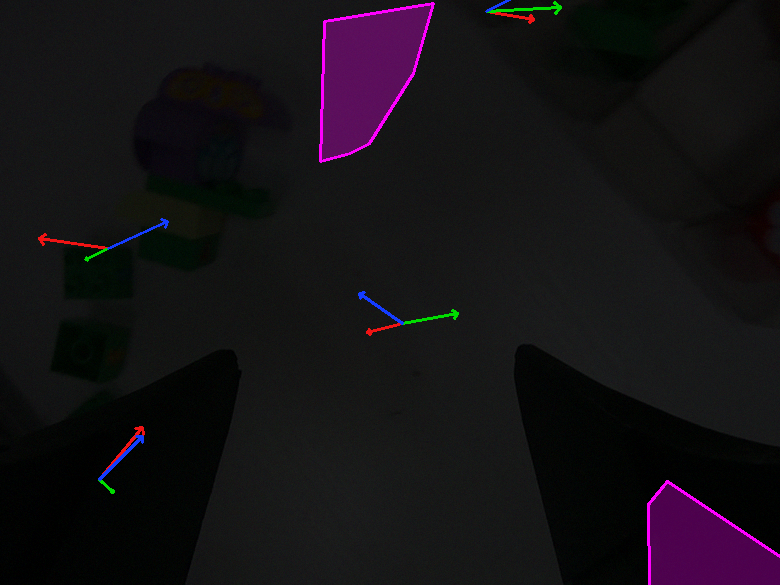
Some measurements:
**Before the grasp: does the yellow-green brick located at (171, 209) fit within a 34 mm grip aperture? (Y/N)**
Y

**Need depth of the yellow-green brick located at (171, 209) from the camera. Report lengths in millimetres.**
About 255 mm.

